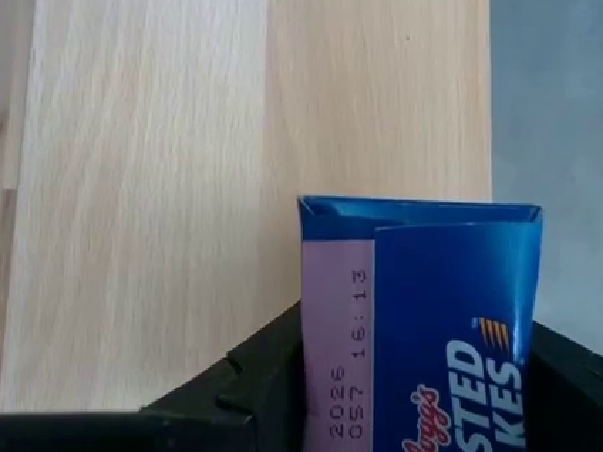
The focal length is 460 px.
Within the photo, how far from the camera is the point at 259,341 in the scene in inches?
3.21

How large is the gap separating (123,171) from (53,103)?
3.6cm

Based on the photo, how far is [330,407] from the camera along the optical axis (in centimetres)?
7.4

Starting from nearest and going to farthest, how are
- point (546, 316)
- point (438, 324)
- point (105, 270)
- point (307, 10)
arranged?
point (438, 324) < point (105, 270) < point (307, 10) < point (546, 316)

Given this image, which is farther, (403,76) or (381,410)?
(403,76)

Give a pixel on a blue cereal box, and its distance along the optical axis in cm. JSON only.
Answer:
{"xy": [440, 337], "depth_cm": 6.9}

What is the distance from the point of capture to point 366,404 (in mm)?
72

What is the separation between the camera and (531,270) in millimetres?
68

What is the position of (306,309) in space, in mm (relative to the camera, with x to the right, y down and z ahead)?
(1, 13, 75)

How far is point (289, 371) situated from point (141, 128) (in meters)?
0.146

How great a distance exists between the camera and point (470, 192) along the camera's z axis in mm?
207

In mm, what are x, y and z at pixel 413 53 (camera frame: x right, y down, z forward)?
(52, -80, 211)

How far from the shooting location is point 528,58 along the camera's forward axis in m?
1.330

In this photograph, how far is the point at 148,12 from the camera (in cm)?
19.7

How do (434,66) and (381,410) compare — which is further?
(434,66)

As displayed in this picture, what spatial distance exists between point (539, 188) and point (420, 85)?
125.9 cm

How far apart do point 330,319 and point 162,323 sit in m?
0.128

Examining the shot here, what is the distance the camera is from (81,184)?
0.615 ft
